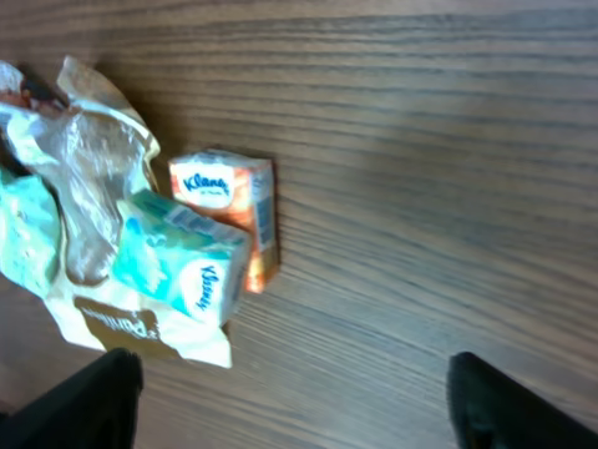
<question>Estimate how far the orange Kleenex pack sits to the left or right of the gripper tips. (in centimeters)</question>
<answer>4.3 centimeters to the left</answer>
<question>how far do the fingers have to go forward to get to the soft teal-and-white Kleenex tissue packet located at (183, 253)
(in centimeters)</question>
<answer>approximately 10.1 centimeters</answer>
<question>How deep is the orange Kleenex pack relative to the fingertips, in the gripper's pointing direction? (in centimeters)</question>
<answer>approximately 13.1 centimeters</answer>
<question>For alignment with the soft teal-and-white Kleenex tissue packet located at (183, 253), is a rightward move of the end effector required?</question>
<answer>no</answer>
<question>How much up or down, in tool terms, separates the jaws' aim from the orange Kleenex pack? (in centimeters)</question>
<answer>0.2 centimeters up</answer>
